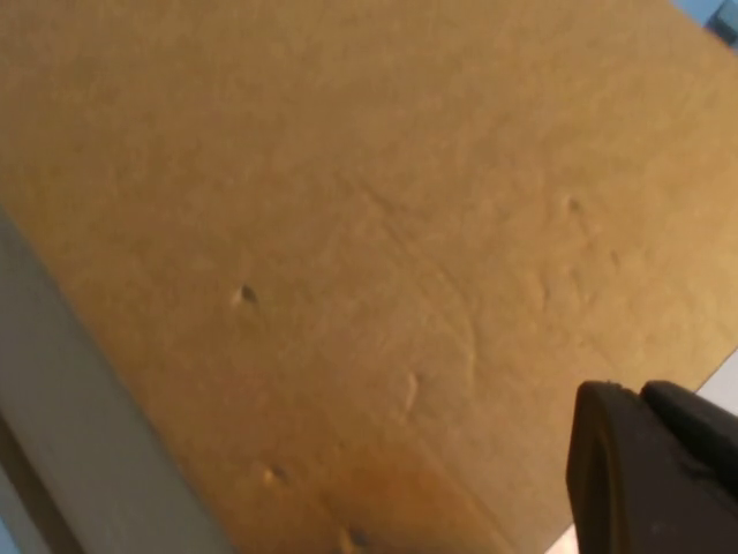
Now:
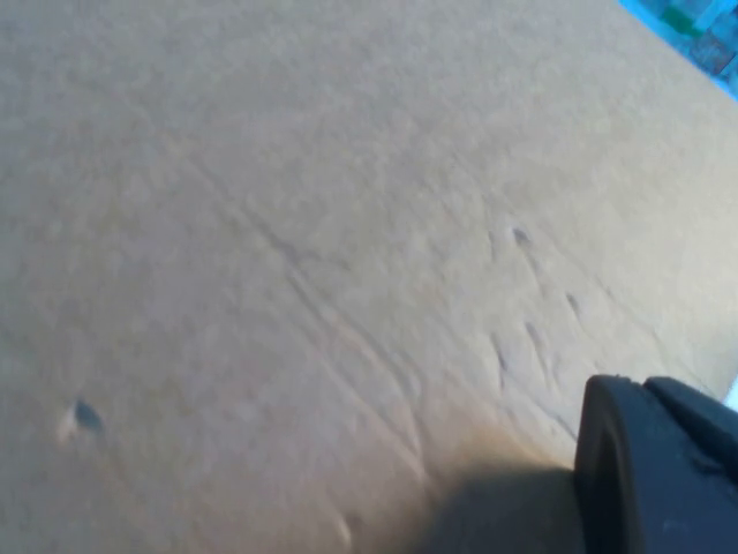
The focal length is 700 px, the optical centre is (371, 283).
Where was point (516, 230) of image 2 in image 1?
[570, 201]
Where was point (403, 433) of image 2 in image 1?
[461, 330]
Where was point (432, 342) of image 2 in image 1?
[491, 274]
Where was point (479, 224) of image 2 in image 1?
[538, 195]
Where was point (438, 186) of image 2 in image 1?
[507, 165]
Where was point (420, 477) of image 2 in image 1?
[471, 358]
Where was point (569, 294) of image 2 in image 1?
[611, 251]
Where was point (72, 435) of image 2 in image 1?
[239, 304]
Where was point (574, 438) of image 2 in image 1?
[600, 351]
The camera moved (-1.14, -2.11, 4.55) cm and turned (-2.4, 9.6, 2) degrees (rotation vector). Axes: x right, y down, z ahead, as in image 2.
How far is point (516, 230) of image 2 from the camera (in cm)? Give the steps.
Match in image 1: (570, 201)
Lens distortion: small
Corrected for the turn = (570, 201) rotated by (2.4, -9.6, -2) degrees = (445, 169)
Shift in x = 445 - 516 = -71 px
Pixels from centre = 445 - 371 = 74 px
Depth = (focal length · move right - pixels from centre · move ahead) / shift = (700 · (-1.14) - 74 · 4.55) / (-71) = (-798 - 336.7) / (-71) = -1134.7 / (-71) = 16.0 cm
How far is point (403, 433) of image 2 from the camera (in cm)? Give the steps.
Match in image 1: (461, 330)
Lens distortion: small
Corrected for the turn = (461, 330) rotated by (2.4, -9.6, -2) degrees = (344, 299)
Shift in y = 299 - 433 = -134 px
Pixels from centre = 299 - 283 = 16 px
Depth = (focal length · move down - pixels from centre · move ahead) / shift = (700 · (-2.11) - 16 · 4.55) / (-134) = (-1477 - 72.8) / (-134) = -1549.8 / (-134) = 11.6 cm
